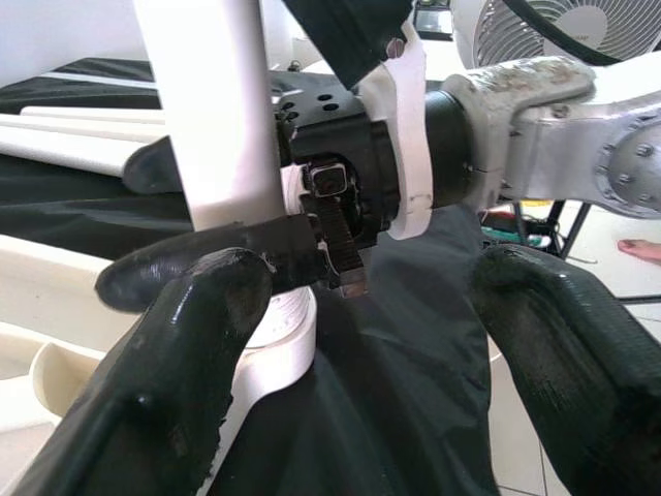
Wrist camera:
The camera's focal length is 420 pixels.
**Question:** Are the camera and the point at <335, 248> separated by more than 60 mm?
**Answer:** yes

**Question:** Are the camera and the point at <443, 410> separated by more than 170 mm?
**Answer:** yes

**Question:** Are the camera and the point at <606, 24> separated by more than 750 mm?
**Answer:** no

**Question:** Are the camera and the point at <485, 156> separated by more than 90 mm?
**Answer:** yes

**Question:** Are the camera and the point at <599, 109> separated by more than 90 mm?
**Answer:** yes

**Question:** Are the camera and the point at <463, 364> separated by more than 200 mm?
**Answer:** yes

